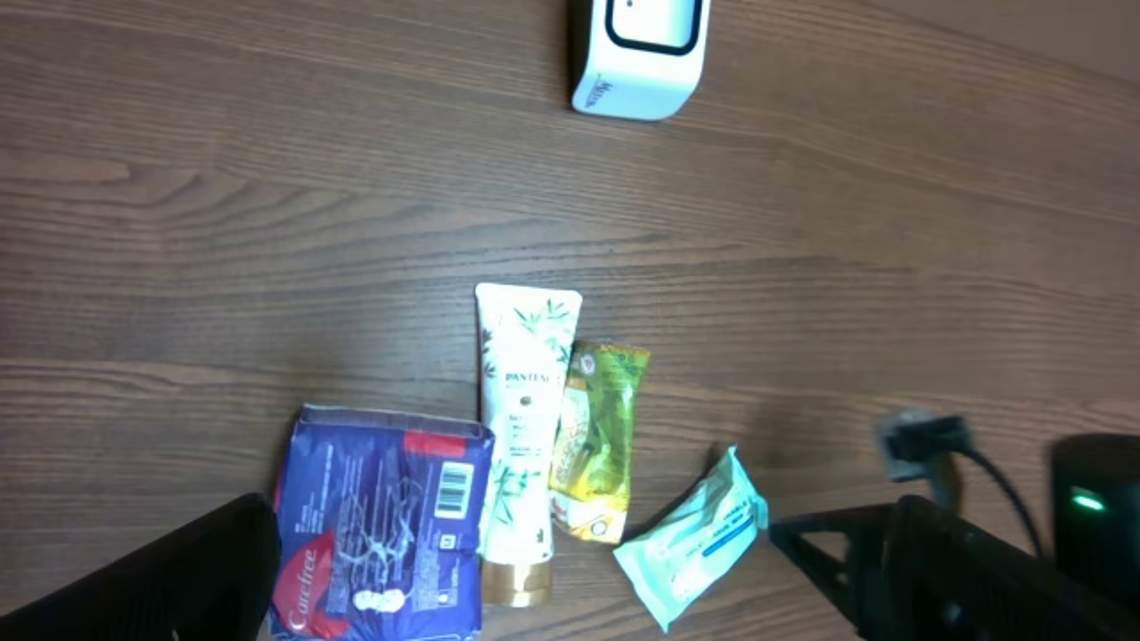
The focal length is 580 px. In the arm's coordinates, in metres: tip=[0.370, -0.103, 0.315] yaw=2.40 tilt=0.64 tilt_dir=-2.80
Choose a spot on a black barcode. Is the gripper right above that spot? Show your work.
Black barcode: pixel (453, 497)
Where the gripper would land: (419, 417)
Error right in the image ≈ 0.021 m
Error up in the image ≈ -0.048 m
Image right, in the arm's axes = (cos(yaw), sin(yaw)) = (cos(2.40), sin(2.40)) = (-0.737, 0.675)
Image up, in the arm's axes = (-sin(yaw), cos(yaw)) = (-0.675, -0.737)
Move = error right × image right + error up × image up = 0.021 × (-0.737, 0.675) + (-0.048) × (-0.675, -0.737) = (0.017, 0.050) m
New position = tip + move = (0.370, -0.103) + (0.017, 0.050) = (0.387, -0.053) m
Length of the move = √(0.017² + 0.050²) = 0.053 m
Lined up (within 0.02 m)? 0.053 ≥ 0.02, so no
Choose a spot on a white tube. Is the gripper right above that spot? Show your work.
White tube: pixel (528, 317)
Where the gripper would land: (419, 417)
Error right in the image ≈ 0.074 m
Error up in the image ≈ 0.068 m
Image right, in the arm's axes = (cos(yaw), sin(yaw)) = (cos(2.40), sin(2.40)) = (-0.737, 0.675)
Image up, in the arm's axes = (-sin(yaw), cos(yaw)) = (-0.675, -0.737)
Move = error right × image right + error up × image up = 0.074 × (-0.737, 0.675) + 0.068 × (-0.675, -0.737) = (-0.100, 0.000) m
New position = tip + move = (0.370, -0.103) + (-0.100, 0.000) = (0.270, -0.103) m
Length of the move = √((-0.100)² + 0.000²) = 0.100 m
Lined up (within 0.02 m)? 0.100 ≥ 0.02, so no
